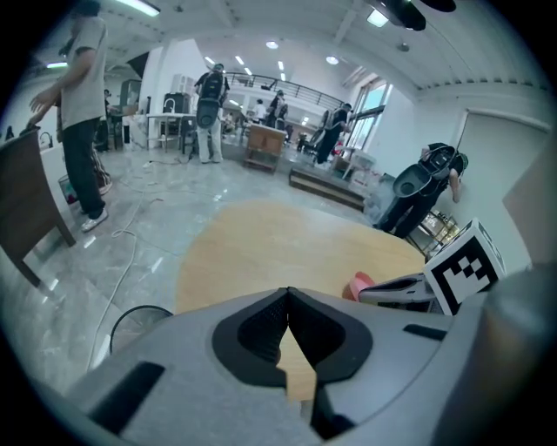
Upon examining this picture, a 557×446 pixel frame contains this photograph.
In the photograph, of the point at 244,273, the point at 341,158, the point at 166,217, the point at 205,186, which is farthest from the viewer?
the point at 341,158

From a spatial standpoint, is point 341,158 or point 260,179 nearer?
point 260,179

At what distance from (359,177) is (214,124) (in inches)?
106.30

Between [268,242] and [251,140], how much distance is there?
218.4cm

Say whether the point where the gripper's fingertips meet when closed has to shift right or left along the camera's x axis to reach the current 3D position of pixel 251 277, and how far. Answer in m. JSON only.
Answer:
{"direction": "left", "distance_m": 0.062}

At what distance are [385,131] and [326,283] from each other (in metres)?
4.030

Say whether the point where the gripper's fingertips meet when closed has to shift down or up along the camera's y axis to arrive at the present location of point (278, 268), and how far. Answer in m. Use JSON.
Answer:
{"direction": "down", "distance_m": 0.032}

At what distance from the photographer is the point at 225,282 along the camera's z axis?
0.604 ft

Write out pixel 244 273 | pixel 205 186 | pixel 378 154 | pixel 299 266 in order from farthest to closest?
pixel 378 154, pixel 205 186, pixel 299 266, pixel 244 273

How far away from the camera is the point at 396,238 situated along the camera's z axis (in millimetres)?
553

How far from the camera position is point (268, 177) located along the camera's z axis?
2.084m

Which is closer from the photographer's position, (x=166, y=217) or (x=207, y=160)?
(x=166, y=217)

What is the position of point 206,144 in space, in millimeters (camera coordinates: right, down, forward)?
(-1203, -1238, 1713)

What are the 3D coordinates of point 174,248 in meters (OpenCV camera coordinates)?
(-0.631, 0.149, 0.629)

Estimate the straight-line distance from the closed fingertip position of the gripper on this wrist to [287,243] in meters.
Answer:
0.188

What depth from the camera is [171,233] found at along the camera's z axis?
694 millimetres

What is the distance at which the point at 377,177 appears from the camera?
2.153 metres

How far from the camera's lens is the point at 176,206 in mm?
899

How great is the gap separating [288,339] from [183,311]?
0.147 metres

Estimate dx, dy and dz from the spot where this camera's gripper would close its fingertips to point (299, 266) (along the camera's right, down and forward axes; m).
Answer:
(0.025, 0.034, 0.146)

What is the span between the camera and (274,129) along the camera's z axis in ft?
6.087

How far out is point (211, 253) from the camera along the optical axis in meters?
0.217

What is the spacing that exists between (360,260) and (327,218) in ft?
0.637

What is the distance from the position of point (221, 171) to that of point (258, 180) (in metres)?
0.560

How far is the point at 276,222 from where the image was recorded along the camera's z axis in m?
0.349

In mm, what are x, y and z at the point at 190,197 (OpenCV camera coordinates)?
(-851, -235, 1044)

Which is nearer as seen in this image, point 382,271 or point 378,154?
point 382,271
